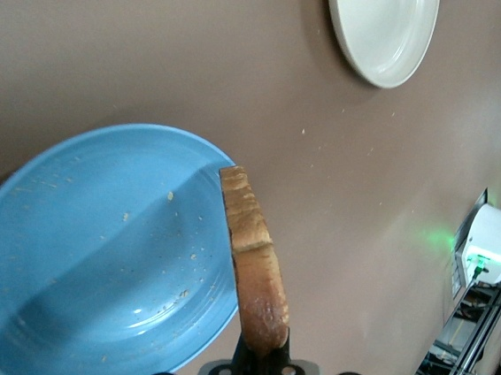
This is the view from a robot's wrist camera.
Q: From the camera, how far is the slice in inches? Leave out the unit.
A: 4.9
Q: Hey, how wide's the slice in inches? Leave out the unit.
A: 0.6
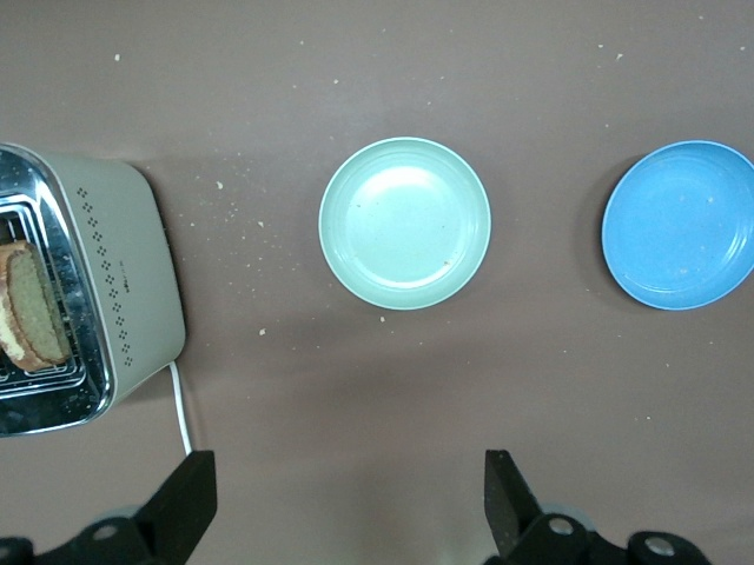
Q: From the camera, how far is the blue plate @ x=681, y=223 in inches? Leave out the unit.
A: 21.4
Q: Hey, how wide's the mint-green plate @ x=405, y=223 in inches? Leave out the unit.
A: 7.9
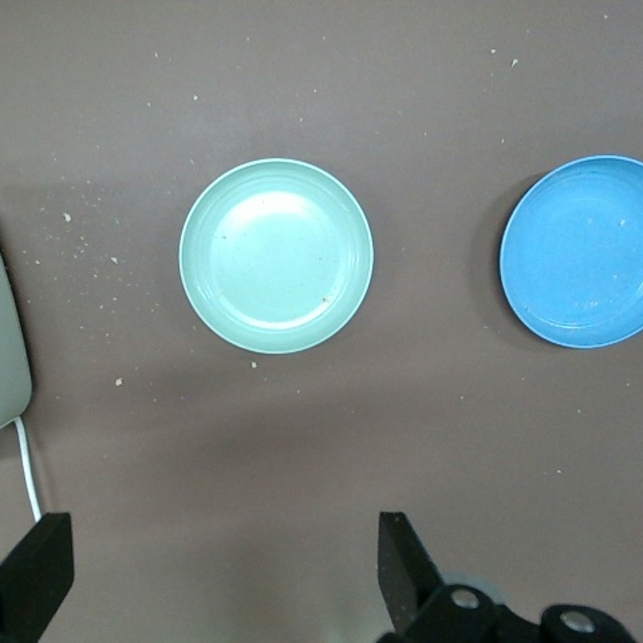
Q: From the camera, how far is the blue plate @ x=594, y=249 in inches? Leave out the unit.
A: 21.6
